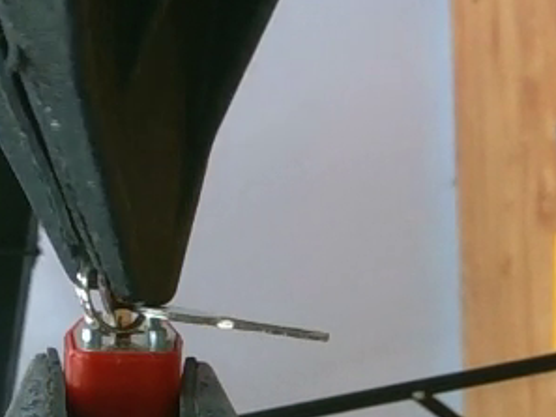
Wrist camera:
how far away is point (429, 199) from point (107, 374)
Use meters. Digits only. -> 0.834
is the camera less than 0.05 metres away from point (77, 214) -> No
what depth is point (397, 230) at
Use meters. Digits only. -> 0.903
